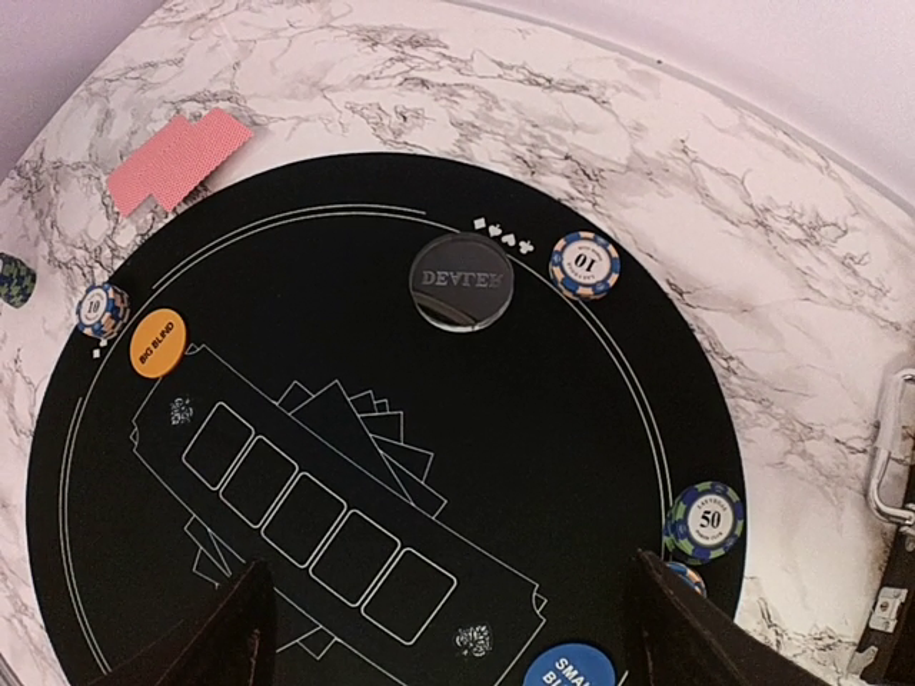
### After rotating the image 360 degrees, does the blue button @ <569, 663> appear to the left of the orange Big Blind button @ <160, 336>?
no

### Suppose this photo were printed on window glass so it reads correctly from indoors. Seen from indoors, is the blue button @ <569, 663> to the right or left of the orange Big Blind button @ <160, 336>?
right

